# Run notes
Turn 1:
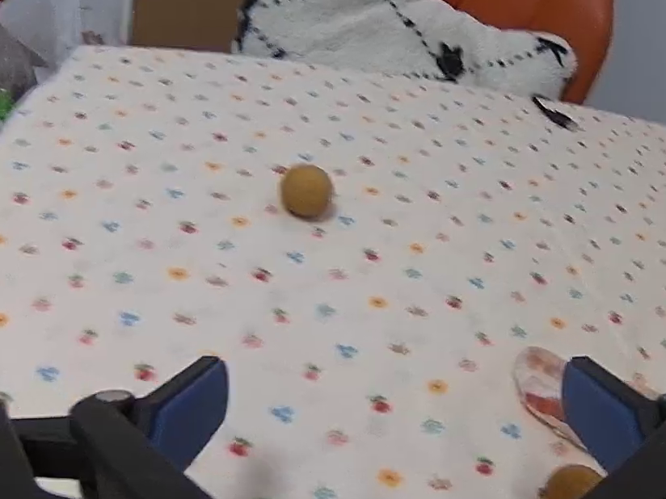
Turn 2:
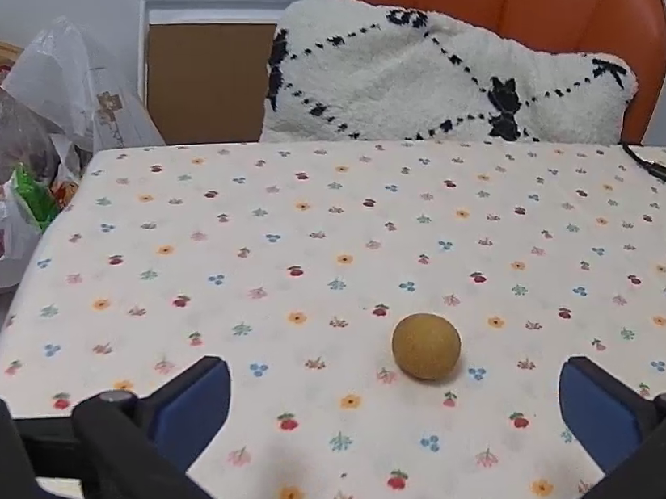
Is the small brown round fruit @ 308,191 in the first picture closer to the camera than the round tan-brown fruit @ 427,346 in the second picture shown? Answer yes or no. No.
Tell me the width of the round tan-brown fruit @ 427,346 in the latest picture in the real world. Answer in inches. 1.1in.
